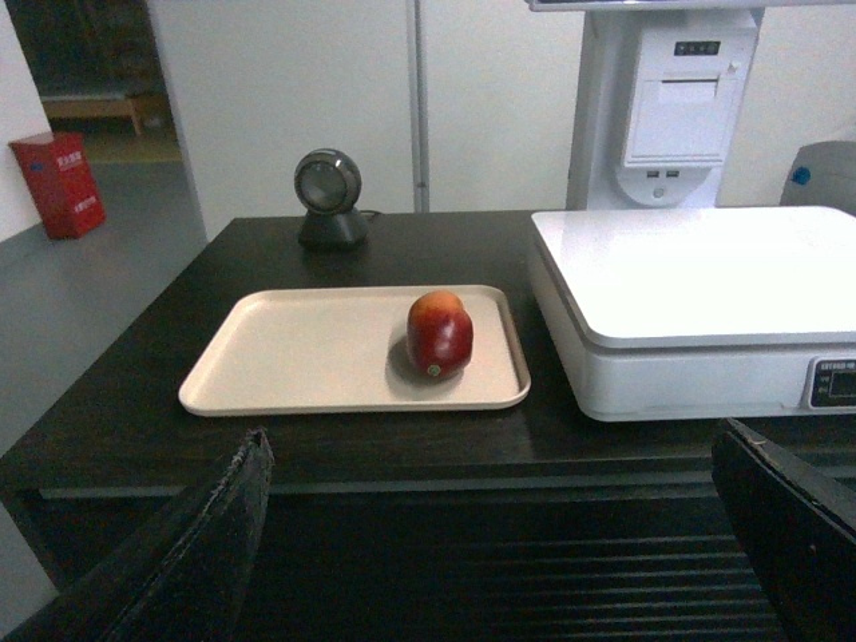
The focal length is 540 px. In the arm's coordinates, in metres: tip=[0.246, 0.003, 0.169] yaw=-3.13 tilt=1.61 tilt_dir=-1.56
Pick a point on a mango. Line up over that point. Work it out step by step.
Mango: at (442, 335)
Going straight down, the gripper lands: below the picture
Error right in the picture ≈ -0.006 m
Error up in the picture ≈ 0.323 m
Picture right, in the arm's axes = (cos(yaw), sin(yaw)) = (cos(-3.13), sin(-3.13)) = (-1.000, -0.012)
Picture up, in the arm's axes = (-sin(yaw), cos(yaw)) = (0.012, -1.000)
Move = error right · picture right + error up · picture up = -0.006 · (-1.000, -0.012) + 0.323 · (0.012, -1.000) = (0.010, -0.323) m
Goal = tip + move = (0.246, 0.003) + (0.010, -0.323) = (0.256, -0.320) m
Length of the move = √(0.010² + (-0.323)²) = 0.323 m
Already lined up (within 0.02 m)? 0.323 ≥ 0.02, so no
